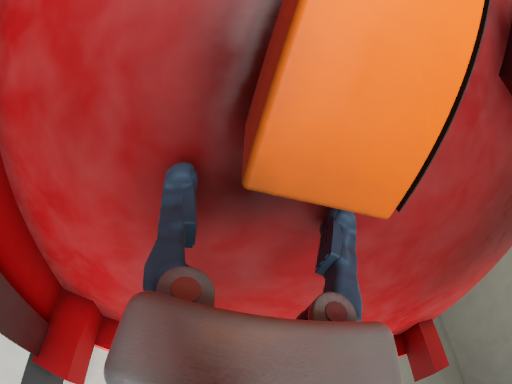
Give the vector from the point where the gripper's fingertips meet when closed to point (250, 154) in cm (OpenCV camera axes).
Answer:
(-0.5, -1.3, -7.1)

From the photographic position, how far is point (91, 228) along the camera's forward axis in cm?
14.1

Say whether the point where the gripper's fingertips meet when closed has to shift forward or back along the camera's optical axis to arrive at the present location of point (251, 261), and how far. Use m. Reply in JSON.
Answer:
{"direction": "forward", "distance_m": 0.037}

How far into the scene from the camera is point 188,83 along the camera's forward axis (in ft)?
0.294

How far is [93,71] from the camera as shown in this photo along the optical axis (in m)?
0.080

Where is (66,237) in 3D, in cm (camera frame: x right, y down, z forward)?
(-17.0, 4.1, 14.8)

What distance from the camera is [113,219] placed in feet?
0.444

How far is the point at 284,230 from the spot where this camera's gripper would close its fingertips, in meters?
0.032

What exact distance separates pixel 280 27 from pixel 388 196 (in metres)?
0.058

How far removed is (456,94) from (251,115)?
0.215ft

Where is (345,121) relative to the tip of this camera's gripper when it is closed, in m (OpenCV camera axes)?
(0.016, -0.020, -0.076)

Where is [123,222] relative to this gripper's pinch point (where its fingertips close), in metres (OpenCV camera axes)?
(-0.096, 0.017, 0.014)

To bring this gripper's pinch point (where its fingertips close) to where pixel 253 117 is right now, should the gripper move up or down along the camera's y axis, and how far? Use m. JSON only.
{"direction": "up", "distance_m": 0.026}

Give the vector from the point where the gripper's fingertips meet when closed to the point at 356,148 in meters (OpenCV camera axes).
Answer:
(0.020, -0.014, -0.073)

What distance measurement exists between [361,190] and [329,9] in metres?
0.046

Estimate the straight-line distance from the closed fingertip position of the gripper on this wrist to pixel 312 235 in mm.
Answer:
48

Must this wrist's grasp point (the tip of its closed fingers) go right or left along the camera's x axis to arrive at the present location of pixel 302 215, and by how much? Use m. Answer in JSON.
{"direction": "right", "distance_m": 0.024}

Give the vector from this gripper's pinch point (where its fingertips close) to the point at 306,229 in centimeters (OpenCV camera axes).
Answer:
(2.9, 2.0, 1.9)

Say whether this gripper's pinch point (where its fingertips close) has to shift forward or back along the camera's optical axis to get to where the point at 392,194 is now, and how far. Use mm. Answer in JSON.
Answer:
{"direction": "back", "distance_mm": 64}

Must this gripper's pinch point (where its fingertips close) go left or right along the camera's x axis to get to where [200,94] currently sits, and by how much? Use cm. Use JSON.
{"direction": "left", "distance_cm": 2.9}
